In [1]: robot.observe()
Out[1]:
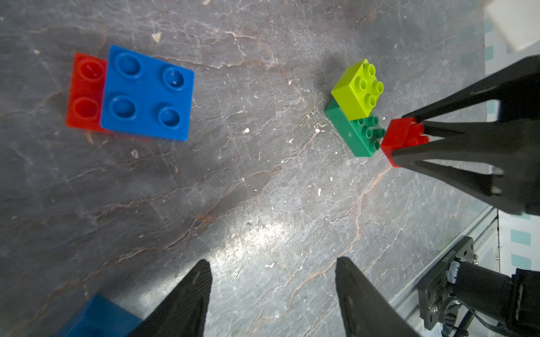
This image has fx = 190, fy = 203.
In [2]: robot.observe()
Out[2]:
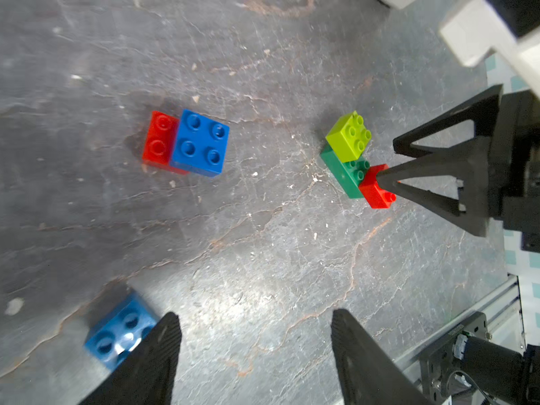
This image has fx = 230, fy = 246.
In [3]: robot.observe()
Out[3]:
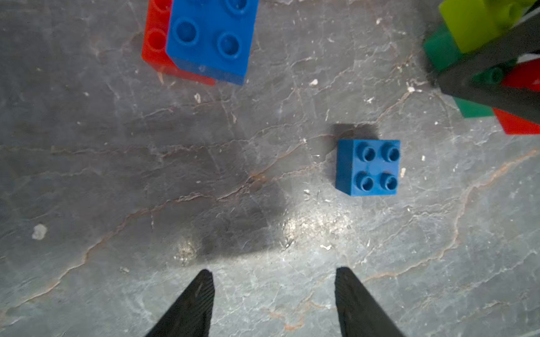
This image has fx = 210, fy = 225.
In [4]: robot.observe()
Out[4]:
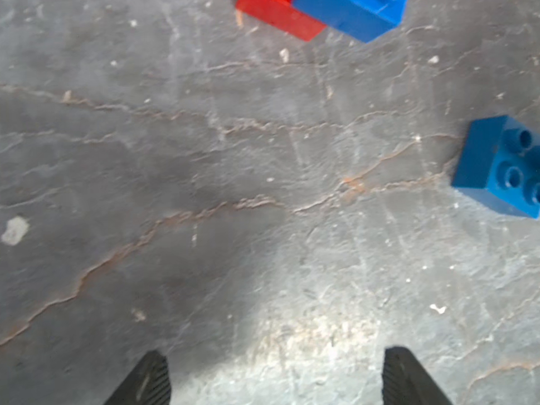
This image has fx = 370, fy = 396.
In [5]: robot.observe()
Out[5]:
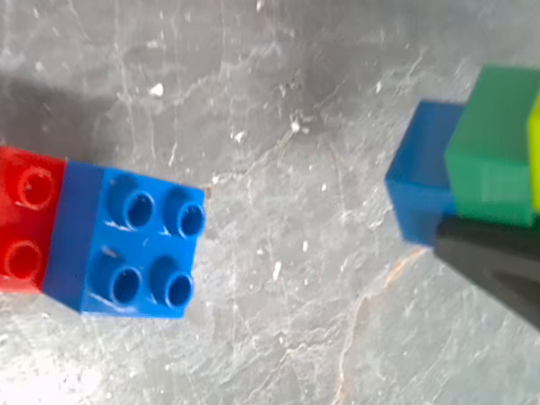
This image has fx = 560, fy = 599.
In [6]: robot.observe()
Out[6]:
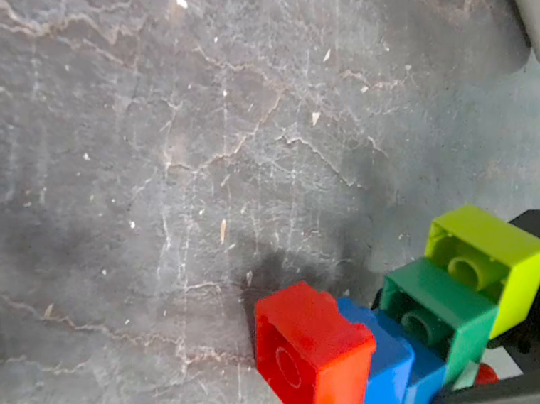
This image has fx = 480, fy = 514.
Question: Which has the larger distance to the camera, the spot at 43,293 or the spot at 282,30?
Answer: spot at 282,30

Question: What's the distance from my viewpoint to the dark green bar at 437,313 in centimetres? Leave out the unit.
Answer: 19

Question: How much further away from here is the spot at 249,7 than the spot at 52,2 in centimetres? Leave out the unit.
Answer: 6

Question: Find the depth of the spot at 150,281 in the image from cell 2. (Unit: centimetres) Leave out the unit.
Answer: 15

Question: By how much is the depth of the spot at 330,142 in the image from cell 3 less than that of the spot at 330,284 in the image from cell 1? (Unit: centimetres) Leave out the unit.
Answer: 5

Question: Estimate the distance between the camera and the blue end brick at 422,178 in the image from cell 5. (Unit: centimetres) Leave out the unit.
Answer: 18

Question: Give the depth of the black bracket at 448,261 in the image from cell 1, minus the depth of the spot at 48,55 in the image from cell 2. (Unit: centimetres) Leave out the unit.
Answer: 19

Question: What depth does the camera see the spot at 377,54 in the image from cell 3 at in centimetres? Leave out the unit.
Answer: 14

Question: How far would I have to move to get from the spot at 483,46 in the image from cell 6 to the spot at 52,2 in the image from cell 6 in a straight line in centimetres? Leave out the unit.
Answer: 32

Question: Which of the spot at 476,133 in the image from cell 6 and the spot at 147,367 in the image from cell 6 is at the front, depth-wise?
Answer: spot at 147,367 in the image from cell 6

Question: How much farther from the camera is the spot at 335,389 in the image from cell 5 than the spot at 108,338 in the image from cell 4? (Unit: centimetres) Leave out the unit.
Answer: 14

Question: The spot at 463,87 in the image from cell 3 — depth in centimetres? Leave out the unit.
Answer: 13

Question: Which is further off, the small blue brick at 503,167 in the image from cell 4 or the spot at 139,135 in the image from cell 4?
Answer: small blue brick at 503,167 in the image from cell 4

